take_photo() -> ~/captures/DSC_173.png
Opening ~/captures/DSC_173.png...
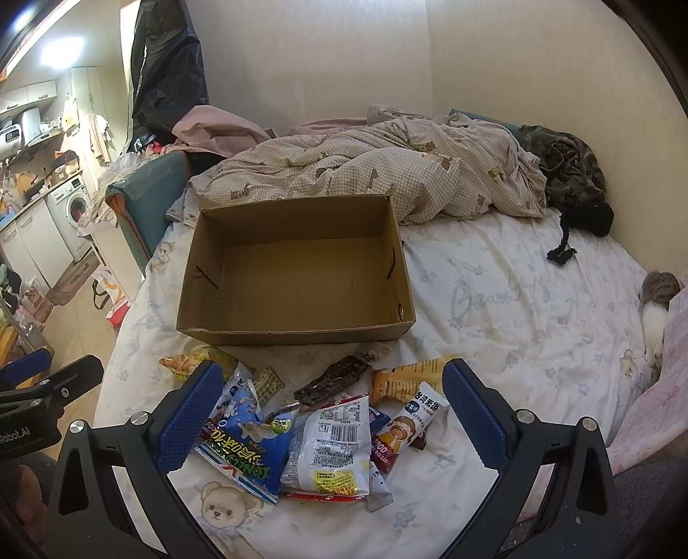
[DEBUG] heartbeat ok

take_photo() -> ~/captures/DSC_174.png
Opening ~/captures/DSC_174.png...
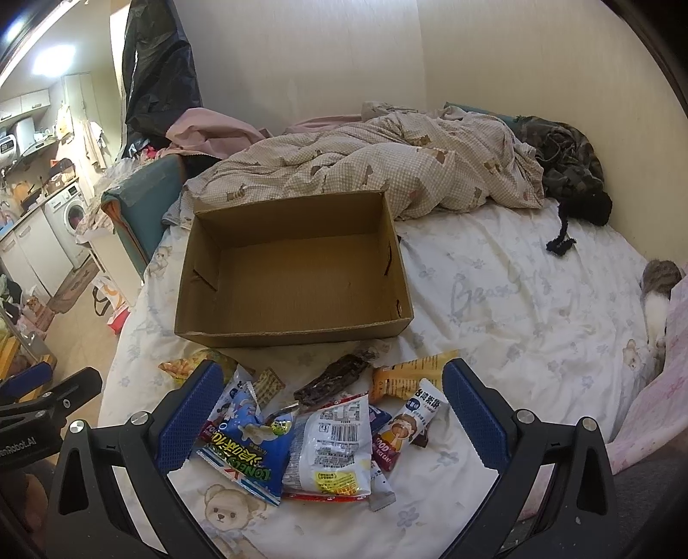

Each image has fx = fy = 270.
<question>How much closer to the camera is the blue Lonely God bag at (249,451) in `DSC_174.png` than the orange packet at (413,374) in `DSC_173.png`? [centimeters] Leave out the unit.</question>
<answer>7.0</answer>
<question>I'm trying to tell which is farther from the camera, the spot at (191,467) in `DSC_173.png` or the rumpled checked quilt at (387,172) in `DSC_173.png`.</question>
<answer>rumpled checked quilt at (387,172) in `DSC_173.png`</answer>
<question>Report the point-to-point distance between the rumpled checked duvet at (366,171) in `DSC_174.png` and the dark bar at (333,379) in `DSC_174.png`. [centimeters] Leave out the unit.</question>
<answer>44.3</answer>
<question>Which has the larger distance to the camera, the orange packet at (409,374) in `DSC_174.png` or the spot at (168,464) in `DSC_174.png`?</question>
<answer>orange packet at (409,374) in `DSC_174.png`</answer>
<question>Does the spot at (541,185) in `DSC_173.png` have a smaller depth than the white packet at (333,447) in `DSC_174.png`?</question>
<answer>Nope.</answer>
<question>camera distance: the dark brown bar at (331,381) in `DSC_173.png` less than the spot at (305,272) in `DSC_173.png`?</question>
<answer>Yep.</answer>
